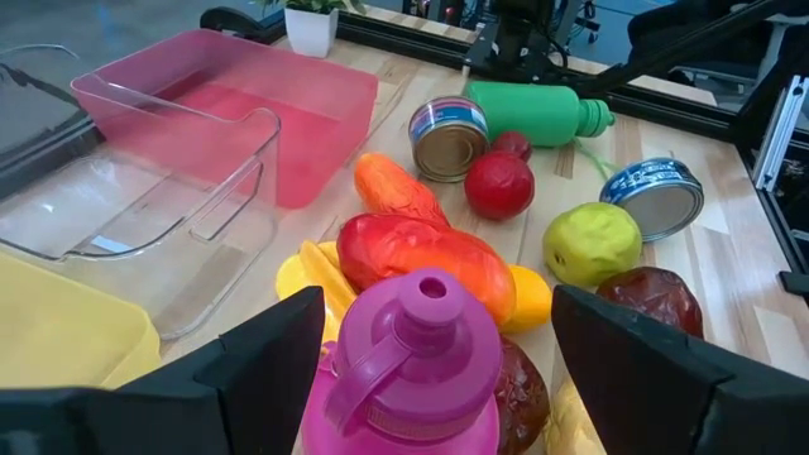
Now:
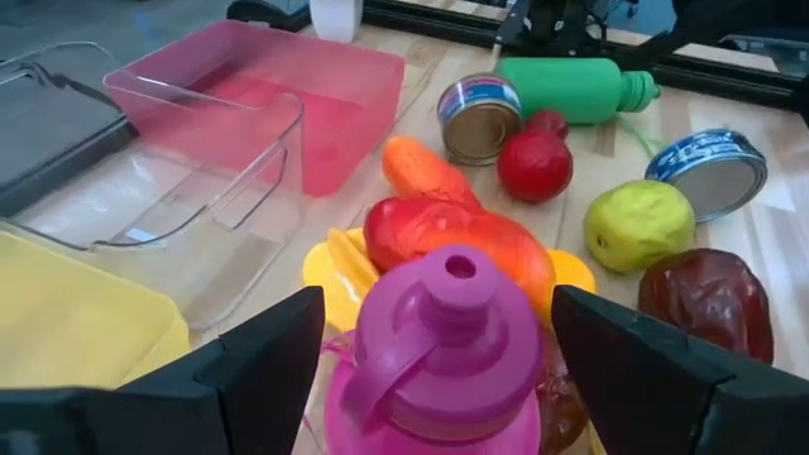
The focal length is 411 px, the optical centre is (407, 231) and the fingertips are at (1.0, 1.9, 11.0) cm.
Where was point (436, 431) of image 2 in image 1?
[409, 432]
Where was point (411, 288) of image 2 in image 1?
[388, 305]
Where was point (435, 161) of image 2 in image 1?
[406, 178]
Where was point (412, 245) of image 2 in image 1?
[384, 261]
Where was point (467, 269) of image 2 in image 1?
[438, 289]
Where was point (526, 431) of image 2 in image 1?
[486, 433]
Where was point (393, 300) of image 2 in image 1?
[372, 315]
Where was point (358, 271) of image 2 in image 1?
[330, 283]
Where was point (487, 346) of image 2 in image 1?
[454, 357]
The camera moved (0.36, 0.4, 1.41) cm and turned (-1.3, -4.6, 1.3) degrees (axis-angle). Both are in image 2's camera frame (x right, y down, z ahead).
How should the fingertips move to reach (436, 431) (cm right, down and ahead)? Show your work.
Same point in image 1: (409, 432)
Lens distortion: small
Corrected for the turn = (409, 432) rotated by (1.3, 4.6, -1.3) degrees = (446, 421)
Shift in x = 446 - 436 = 10 px
Pixels from centre = 446 - 407 = 39 px
Depth = (focal length * move right - pixels from centre * move ahead) / shift = (411 * 0.36 - 39 * 1.41) / 10 = (147.96 - 54.99) / 10 = 92.97 / 10 = 9.3 cm
Right of the camera = (x - centre x) * depth / focal length = (436 - 407) * 9.3 / 411 = 0.7 cm
Down from the camera = (y - centre y) * depth / focal length = (431 - 231) * 9.3 / 411 = 4.5 cm
Offset = (right, down, depth) - fingertips = (0.7, 4.5, 9.3) - (1.0, 1.9, 11.0) = (-0.3, 2.6, -1.7) cm
Is that point where the fingertips would close? no
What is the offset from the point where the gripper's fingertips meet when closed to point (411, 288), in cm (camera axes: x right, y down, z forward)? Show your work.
Same point in image 1: (388, 305)
Lens distortion: small
Corrected for the turn = (388, 305) rotated by (1.3, 4.6, -1.3) degrees = (423, 295)
Shift in x = 423 - 411 = 12 px
Pixels from centre = 423 - 407 = 16 px
Depth = (focal length * move right - pixels from centre * move ahead) / shift = (411 * 0.36 - 16 * 1.41) / 12 = (147.96 - 22.56) / 12 = 125.4 / 12 = 10.5 cm
Right of the camera = (x - centre x) * depth / focal length = (411 - 407) * 10.5 / 411 = 0.1 cm
Down from the camera = (y - centre y) * depth / focal length = (288 - 231) * 10.5 / 411 = 1.5 cm
Offset = (right, down, depth) - fingertips = (0.1, 1.5, 10.5) - (1.0, 1.9, 11.0) = (-0.9, -0.4, -0.5) cm
Is that point where the fingertips would close? yes
